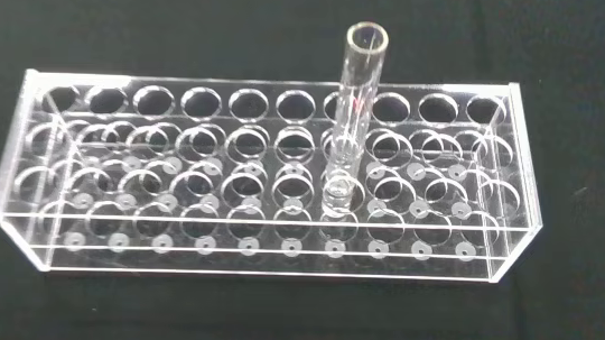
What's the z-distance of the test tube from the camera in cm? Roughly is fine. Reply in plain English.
Estimated at 27 cm.
